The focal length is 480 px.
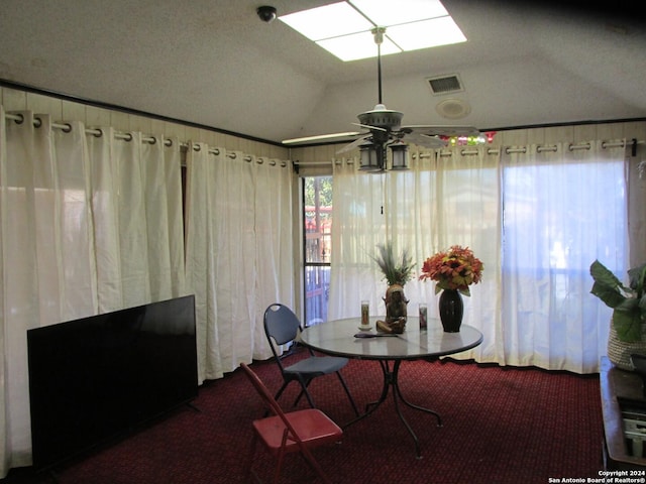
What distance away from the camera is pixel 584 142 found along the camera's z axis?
418 centimetres

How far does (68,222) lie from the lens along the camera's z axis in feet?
9.91

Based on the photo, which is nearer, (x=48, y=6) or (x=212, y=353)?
(x=48, y=6)

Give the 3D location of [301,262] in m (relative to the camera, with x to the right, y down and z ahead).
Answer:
(-0.25, 0.24, 5.47)

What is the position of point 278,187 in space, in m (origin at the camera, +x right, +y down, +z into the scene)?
(-0.47, -0.57, 5.00)

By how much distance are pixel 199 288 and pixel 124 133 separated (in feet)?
4.51

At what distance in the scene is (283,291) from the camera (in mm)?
5098

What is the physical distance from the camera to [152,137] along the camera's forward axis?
3.62 meters

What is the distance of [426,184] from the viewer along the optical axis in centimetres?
473

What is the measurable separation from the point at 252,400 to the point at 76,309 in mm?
1529

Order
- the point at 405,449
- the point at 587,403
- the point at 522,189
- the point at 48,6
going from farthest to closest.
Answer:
the point at 522,189, the point at 587,403, the point at 405,449, the point at 48,6

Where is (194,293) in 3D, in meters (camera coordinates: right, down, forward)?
(-1.08, 0.43, 4.00)

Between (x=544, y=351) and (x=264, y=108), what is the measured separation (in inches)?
133

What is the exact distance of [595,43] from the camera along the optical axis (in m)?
2.80

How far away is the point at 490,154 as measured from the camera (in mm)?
4492

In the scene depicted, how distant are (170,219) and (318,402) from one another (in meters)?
1.86

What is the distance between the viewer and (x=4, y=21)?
2.43m

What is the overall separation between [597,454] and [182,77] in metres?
3.64

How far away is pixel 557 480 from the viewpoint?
260cm

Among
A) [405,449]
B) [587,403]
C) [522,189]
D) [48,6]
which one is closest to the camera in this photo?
[48,6]

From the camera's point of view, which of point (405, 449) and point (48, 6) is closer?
point (48, 6)

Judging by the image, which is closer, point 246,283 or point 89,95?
point 89,95

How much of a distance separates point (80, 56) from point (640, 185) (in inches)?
170
